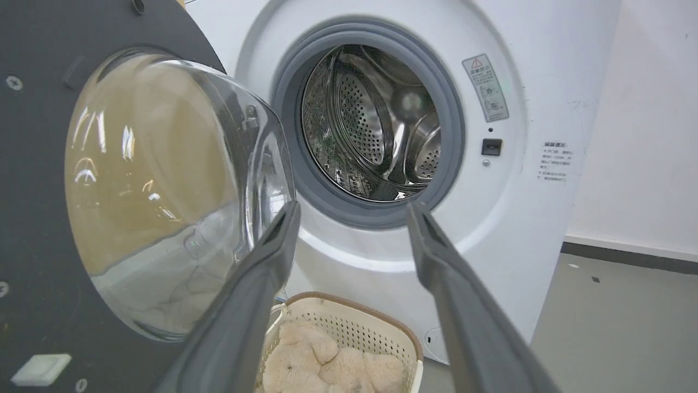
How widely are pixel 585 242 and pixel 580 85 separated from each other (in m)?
0.73

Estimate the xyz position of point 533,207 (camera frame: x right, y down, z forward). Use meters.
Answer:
(0.238, 0.016, 0.336)

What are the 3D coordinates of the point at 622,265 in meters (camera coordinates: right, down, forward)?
(0.809, 0.206, 0.744)

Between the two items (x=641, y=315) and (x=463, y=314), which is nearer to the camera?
(x=463, y=314)

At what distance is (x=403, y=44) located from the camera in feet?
1.12

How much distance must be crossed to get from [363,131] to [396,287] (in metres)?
0.50

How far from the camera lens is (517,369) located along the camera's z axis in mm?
54

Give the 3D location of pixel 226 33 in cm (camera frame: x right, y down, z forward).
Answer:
(-20.5, -27.4, 44.2)

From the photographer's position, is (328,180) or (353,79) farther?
(353,79)

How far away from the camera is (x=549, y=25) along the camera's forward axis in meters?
0.26

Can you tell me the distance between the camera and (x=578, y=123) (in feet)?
0.91

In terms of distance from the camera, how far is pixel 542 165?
0.31 metres

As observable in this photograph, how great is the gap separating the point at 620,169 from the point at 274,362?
93.5cm

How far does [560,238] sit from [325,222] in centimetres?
38.2

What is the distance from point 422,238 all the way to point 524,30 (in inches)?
11.92

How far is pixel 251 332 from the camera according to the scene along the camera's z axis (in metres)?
0.07

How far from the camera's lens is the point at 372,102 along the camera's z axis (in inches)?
30.94

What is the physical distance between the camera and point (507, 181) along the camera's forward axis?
0.35m

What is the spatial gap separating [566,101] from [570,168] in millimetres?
77

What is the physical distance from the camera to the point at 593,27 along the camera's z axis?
24.1cm

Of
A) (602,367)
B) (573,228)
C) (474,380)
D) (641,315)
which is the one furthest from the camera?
(573,228)

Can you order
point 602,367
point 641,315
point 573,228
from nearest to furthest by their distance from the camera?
point 602,367 → point 641,315 → point 573,228
